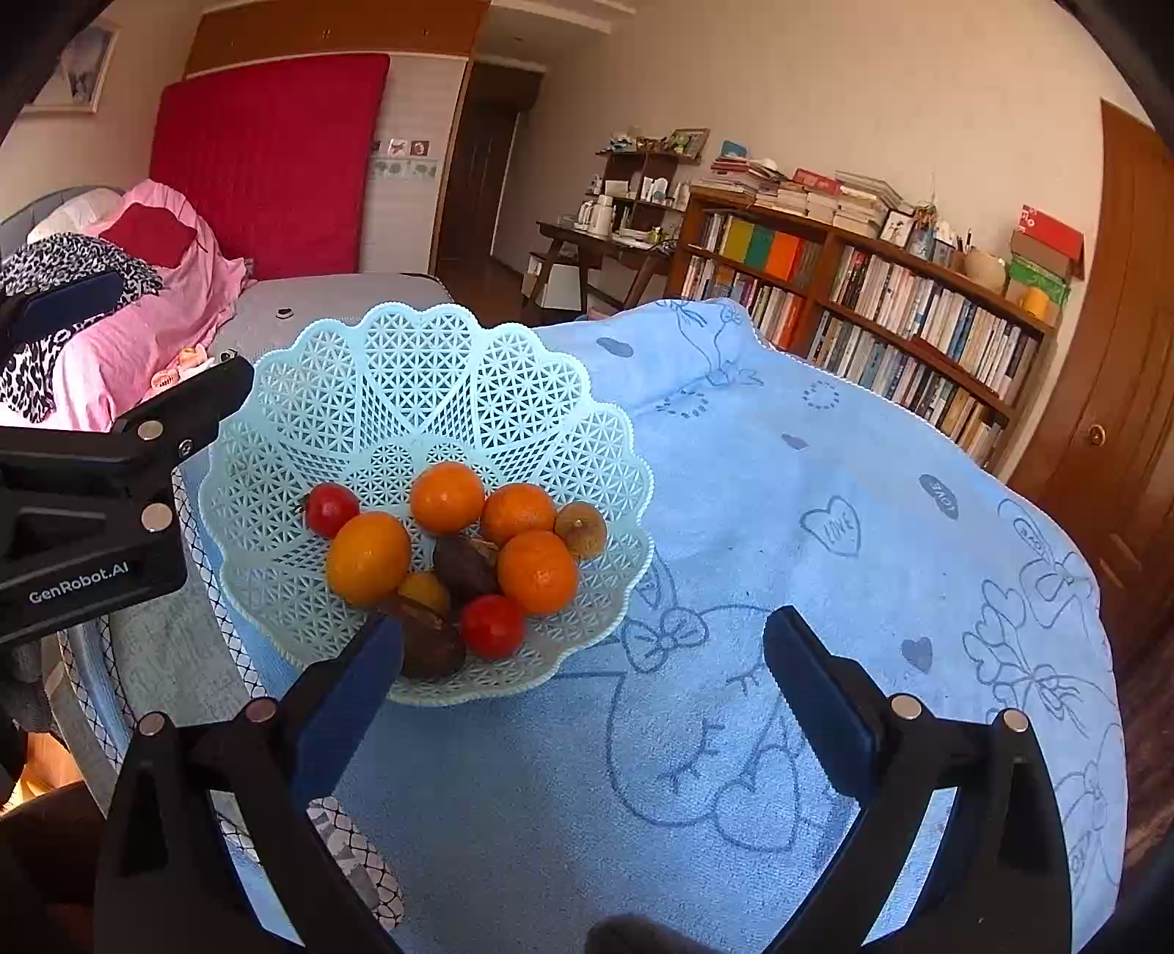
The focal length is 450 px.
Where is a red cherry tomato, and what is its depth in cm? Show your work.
Location: (491, 621)
Endpoints: (459, 627), (524, 627)
Size in pixels = 524 - 459 = 65 px
Physical size ≈ 2.6 cm
Depth = focal length × physical size / size in pixels = 450 × 2.6 / 65 = 18.0 cm
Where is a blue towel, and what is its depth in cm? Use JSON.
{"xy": [658, 783], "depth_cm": 15.3}
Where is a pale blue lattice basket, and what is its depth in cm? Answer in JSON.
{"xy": [381, 398], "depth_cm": 24.6}
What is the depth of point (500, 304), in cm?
331.3
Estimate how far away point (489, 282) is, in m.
3.867
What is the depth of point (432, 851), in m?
0.114
